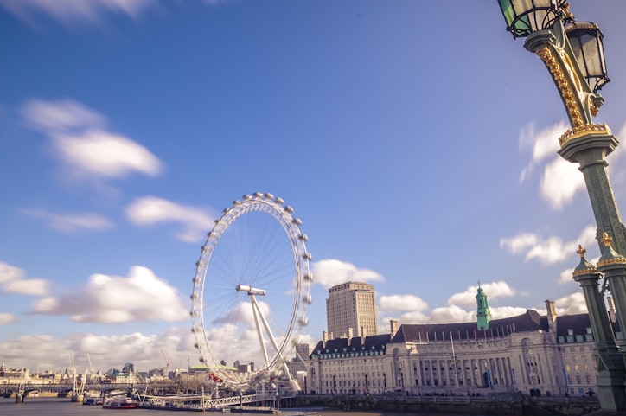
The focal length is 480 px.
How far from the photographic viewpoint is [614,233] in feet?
43.4

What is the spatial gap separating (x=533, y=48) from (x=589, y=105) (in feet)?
7.94

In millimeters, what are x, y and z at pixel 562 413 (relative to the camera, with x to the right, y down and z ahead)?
(40590, 33680, 84956)

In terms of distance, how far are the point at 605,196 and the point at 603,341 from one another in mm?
3692

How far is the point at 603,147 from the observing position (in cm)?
1340

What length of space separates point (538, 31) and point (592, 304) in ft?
24.9

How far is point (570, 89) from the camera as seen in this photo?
14.2 m

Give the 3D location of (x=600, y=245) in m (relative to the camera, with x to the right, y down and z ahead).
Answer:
(7.31, 0.92, 13.11)

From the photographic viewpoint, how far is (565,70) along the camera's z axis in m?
14.1

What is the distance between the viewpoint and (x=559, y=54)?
14.1m

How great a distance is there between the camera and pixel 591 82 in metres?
16.5

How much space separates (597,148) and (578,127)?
0.79m

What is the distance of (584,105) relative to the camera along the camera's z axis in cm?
1440

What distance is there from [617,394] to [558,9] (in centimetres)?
1021

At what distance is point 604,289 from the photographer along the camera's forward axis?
13.3 metres

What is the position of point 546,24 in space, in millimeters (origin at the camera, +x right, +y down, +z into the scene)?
(6761, -5376, 14425)

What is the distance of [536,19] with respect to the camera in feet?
46.9
